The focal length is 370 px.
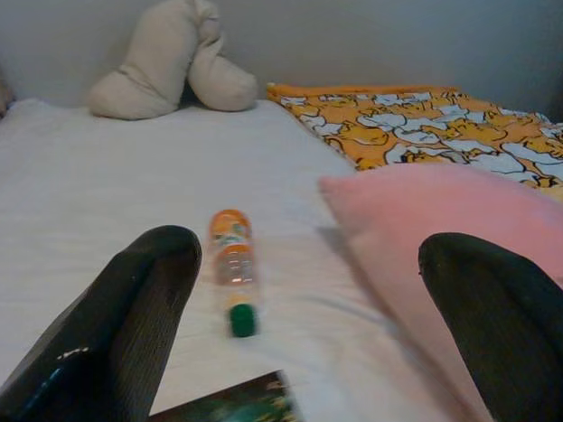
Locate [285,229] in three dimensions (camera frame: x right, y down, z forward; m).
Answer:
(0.004, 0.027, 0.537)

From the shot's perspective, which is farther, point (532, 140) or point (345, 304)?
point (532, 140)

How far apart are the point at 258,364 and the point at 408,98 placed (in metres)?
1.107

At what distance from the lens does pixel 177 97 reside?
102.4 cm

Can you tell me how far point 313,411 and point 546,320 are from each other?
0.281 meters

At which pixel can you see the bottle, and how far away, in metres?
[230,264], 0.424 metres

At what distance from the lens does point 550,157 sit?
0.801 meters

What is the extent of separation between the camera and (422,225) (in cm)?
33.7

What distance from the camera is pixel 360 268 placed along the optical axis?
457 millimetres

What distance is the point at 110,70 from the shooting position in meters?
1.083

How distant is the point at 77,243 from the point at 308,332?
33.3 centimetres

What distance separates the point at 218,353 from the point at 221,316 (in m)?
0.048

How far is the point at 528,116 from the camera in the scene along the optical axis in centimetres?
106.9

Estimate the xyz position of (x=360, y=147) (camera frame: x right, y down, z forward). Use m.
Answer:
(0.175, -0.141, 0.822)

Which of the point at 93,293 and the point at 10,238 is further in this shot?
the point at 10,238

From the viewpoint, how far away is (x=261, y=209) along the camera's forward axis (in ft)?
1.918

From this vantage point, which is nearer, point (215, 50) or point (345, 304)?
point (345, 304)

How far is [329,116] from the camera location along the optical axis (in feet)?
3.324
